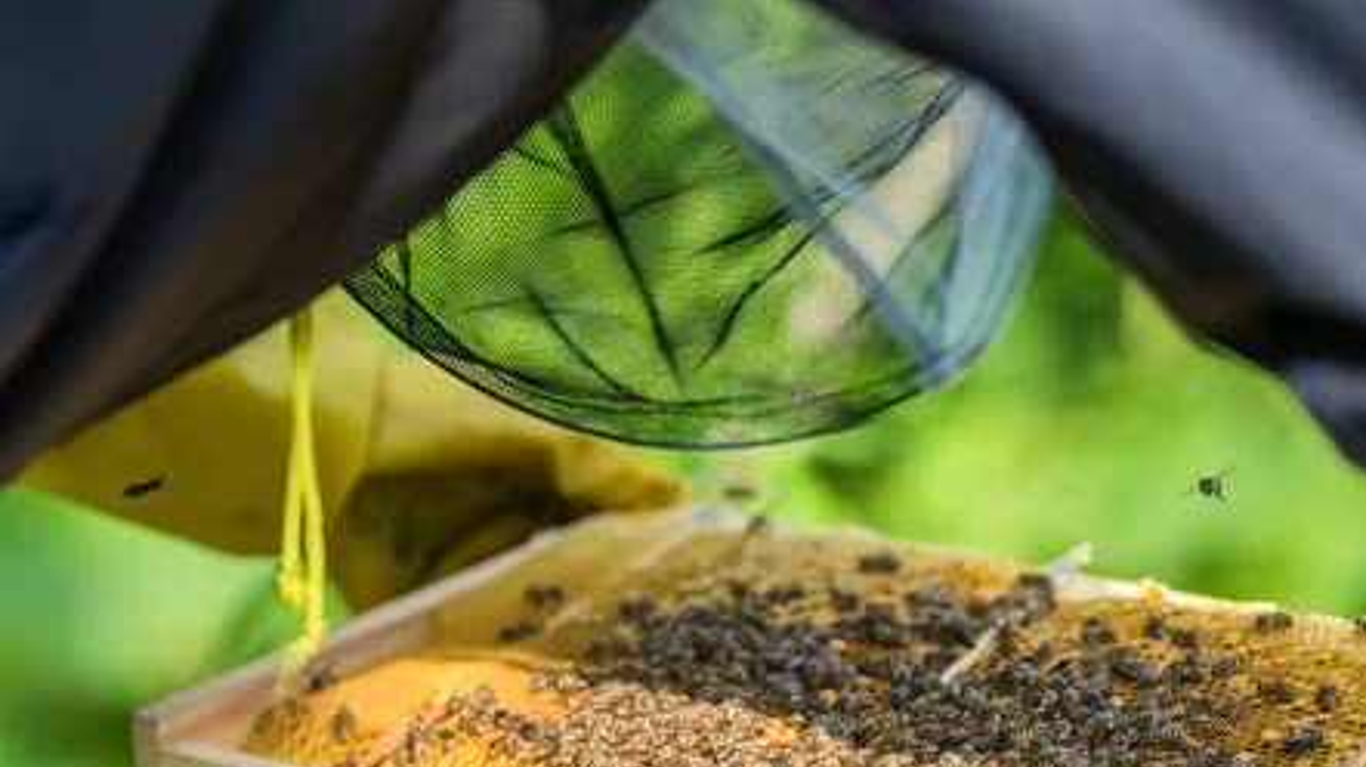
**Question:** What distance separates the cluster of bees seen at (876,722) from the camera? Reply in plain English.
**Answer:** Roughly 3.9 ft from the viewpoint.

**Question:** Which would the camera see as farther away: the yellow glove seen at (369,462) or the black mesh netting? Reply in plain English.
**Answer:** The yellow glove is more distant.

